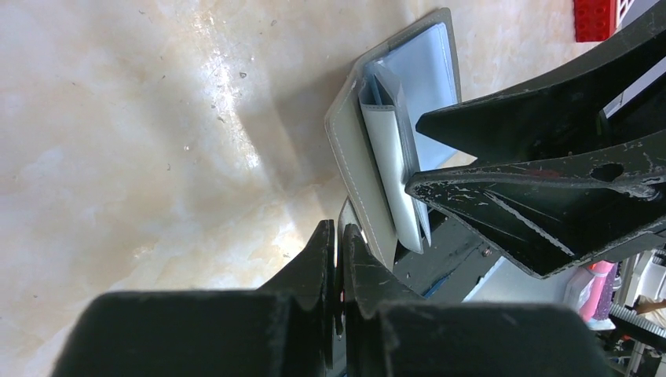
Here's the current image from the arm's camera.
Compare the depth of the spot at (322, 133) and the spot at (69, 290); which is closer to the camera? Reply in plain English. The spot at (69, 290) is nearer the lens.
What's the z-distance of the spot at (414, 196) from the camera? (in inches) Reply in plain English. Depth: 6.7 inches.
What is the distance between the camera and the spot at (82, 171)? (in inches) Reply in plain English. 4.9 inches or so.
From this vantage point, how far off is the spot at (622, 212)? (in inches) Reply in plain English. I'd say 5.2 inches.
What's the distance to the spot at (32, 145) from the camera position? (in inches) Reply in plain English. About 4.5 inches from the camera.
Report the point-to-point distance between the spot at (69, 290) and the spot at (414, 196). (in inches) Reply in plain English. They're about 6.0 inches apart.
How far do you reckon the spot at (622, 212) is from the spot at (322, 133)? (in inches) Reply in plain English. About 5.6 inches, straight-line.
